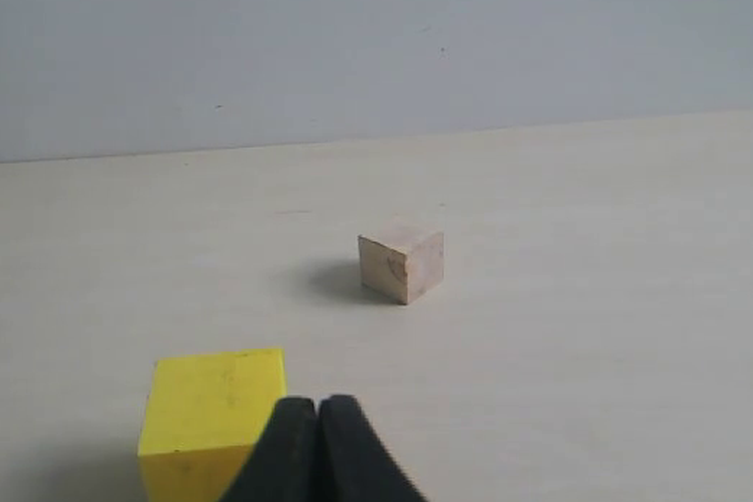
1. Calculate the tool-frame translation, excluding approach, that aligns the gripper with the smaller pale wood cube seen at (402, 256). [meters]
Go 0.060 m right and 0.082 m down.
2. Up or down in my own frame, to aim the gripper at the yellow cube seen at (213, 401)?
It's down in the gripper's frame.
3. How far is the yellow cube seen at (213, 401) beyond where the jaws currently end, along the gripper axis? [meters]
It's 0.168 m.
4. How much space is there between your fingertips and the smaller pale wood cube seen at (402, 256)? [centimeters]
32.4 cm.
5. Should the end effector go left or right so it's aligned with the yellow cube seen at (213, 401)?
Should be left.
